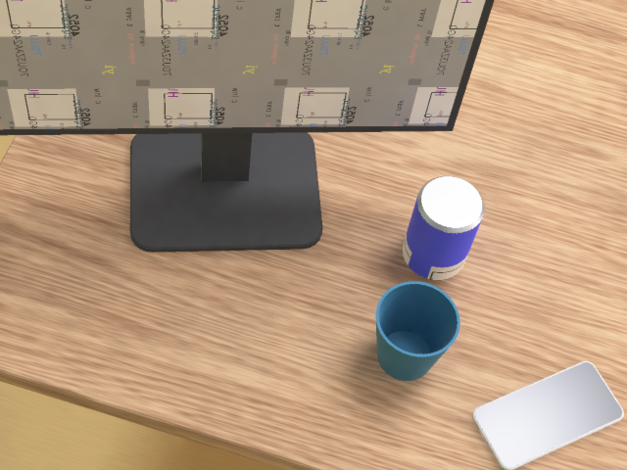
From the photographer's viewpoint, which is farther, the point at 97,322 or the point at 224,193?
the point at 224,193

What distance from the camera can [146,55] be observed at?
1.12 metres

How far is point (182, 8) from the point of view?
1.07 meters

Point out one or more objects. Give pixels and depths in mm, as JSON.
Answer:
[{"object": "phone", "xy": [547, 415], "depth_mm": 1216}, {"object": "monitor", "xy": [232, 97], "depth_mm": 1190}]

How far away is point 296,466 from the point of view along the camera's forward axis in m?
1.18

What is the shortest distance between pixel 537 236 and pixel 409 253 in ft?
0.55

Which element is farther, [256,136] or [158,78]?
[256,136]

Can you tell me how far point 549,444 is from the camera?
1.20 meters

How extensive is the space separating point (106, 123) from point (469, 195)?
0.40 meters

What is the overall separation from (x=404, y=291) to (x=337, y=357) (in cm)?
10.8

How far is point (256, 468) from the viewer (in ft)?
6.73

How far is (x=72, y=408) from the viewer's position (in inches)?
81.90

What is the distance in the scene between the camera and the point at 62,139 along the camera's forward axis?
135.9 centimetres

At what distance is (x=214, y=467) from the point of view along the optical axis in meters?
2.05

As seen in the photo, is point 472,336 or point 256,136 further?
point 256,136

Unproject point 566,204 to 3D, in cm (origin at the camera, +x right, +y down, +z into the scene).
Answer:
(30.6, -3.7, 137.7)

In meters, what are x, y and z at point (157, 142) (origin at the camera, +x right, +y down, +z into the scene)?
(-0.186, -0.110, 1.357)

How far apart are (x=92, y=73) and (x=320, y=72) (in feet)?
0.76
